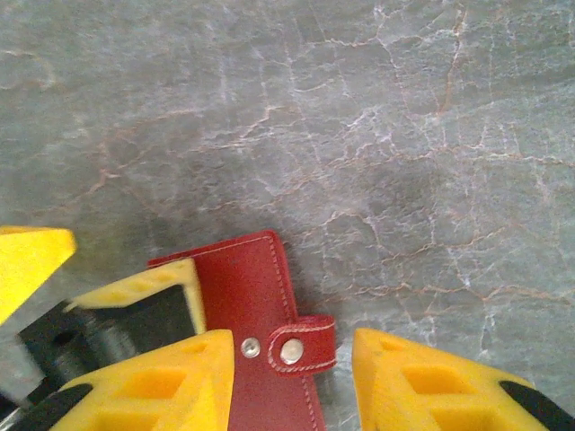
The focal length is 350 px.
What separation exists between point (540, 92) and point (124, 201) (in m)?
0.207

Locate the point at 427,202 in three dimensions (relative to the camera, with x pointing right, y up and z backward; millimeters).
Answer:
(59, 4, -152)

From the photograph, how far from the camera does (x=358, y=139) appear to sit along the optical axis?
15.8 cm

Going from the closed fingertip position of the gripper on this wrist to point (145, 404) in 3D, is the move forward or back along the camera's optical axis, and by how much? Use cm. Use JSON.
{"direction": "back", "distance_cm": 3.5}

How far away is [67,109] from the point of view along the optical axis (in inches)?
8.10

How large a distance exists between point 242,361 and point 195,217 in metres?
0.077

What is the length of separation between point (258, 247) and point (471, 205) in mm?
95

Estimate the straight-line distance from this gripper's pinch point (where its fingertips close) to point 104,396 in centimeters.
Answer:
4.6

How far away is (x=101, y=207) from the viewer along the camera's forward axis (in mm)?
205

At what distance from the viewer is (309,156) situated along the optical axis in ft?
0.543

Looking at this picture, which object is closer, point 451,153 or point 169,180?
point 451,153

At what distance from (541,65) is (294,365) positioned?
0.516ft

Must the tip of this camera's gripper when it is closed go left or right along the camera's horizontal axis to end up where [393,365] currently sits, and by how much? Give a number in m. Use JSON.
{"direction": "right", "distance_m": 0.020}

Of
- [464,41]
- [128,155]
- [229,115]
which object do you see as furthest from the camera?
[128,155]

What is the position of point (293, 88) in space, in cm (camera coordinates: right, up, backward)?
(0.1, 5.8, -16.5)

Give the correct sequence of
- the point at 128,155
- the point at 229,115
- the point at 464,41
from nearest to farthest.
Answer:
the point at 464,41, the point at 229,115, the point at 128,155

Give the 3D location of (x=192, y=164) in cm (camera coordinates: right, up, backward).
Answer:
(-5.2, 2.5, -18.4)

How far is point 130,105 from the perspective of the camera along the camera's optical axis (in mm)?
192

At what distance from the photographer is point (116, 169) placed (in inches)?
7.84

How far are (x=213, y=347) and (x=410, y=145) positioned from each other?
0.117 metres

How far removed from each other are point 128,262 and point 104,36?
12.8cm

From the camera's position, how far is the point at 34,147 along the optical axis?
216 mm

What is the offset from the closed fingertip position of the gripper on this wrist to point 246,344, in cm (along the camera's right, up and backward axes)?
(-2.2, -2.8, -7.6)

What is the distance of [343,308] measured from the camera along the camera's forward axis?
0.167m

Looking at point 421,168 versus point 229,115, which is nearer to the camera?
point 421,168

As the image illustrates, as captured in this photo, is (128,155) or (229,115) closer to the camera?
(229,115)

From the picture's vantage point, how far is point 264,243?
0.544 feet
